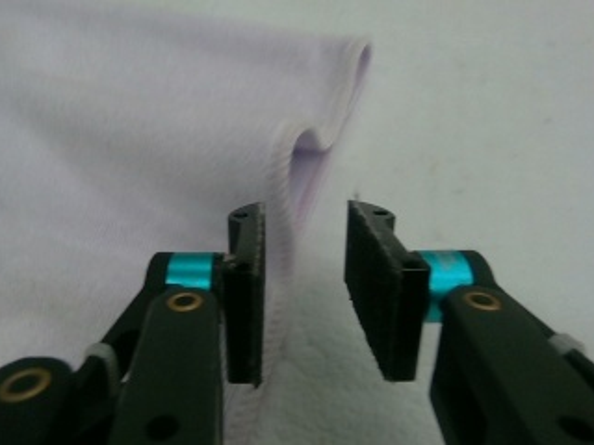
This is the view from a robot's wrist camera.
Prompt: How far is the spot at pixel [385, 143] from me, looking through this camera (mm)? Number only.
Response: 162

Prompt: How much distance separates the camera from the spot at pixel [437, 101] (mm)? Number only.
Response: 176

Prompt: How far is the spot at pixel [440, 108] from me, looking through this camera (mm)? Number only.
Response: 173

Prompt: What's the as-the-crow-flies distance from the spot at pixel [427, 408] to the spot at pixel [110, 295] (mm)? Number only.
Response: 91

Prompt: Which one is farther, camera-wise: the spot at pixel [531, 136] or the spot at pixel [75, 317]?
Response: spot at pixel [531, 136]

